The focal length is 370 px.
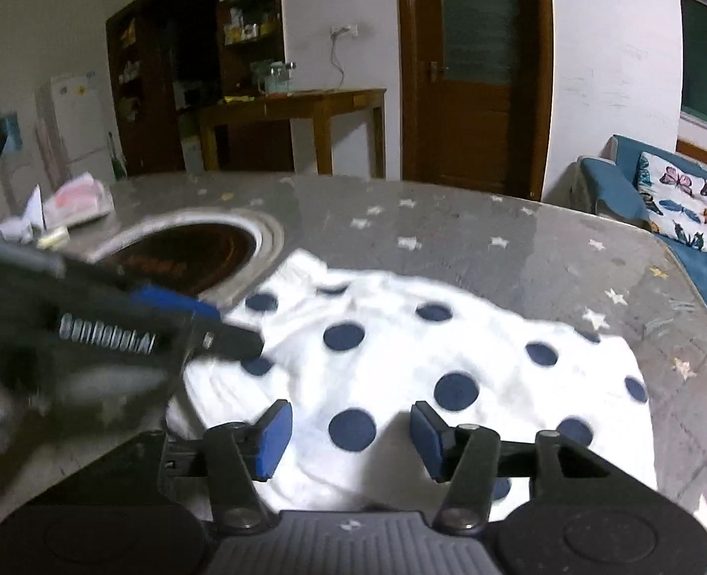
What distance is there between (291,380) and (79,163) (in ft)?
11.839

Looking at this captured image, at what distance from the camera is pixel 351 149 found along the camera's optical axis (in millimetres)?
2335

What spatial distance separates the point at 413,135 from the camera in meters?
2.120

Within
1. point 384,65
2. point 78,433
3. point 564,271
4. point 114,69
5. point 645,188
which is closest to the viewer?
point 78,433

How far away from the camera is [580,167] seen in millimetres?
1515

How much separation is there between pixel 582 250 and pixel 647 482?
0.306 metres

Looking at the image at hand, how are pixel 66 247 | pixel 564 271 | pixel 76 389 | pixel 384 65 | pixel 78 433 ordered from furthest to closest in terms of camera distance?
pixel 384 65 > pixel 66 247 > pixel 564 271 > pixel 76 389 > pixel 78 433

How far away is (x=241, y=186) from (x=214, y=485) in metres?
0.595

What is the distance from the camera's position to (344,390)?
163mm

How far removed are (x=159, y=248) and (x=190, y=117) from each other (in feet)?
11.950

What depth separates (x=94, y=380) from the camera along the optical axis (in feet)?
0.702

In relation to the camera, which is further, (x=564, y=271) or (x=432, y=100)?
(x=432, y=100)

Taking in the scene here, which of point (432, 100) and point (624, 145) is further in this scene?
point (432, 100)

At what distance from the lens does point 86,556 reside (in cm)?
3.3

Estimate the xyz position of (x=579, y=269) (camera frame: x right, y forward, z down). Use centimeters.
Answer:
(22.6, 32.2, -2.3)

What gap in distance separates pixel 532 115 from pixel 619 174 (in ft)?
2.679

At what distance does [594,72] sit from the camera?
4.617ft

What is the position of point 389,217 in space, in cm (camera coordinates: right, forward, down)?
(4.2, 43.5, -8.4)

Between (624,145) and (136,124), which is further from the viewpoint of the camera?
(136,124)

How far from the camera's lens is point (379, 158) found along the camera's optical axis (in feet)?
7.441

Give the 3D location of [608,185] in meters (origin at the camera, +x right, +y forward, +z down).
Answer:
(0.947, 1.104, -0.401)

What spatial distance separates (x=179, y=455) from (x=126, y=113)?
4217 mm

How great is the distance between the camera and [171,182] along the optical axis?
69.1 centimetres
